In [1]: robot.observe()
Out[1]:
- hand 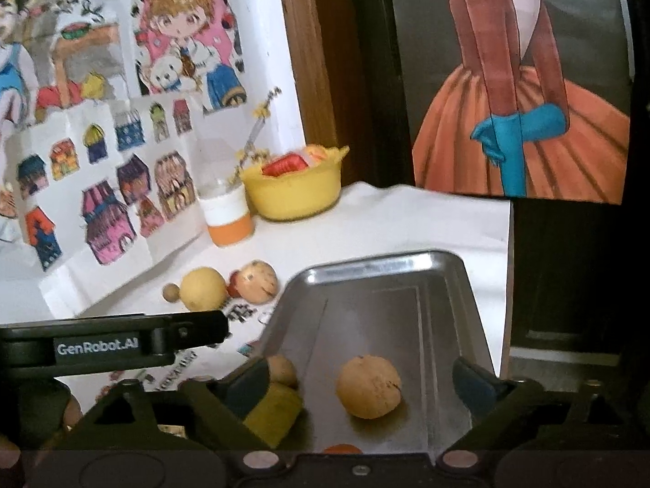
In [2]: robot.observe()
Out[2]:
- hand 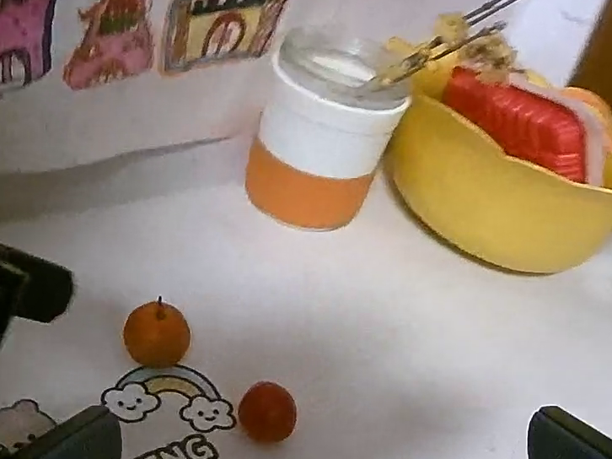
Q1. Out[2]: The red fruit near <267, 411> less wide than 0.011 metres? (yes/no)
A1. No.

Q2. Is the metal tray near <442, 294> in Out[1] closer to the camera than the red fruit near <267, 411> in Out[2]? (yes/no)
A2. No.

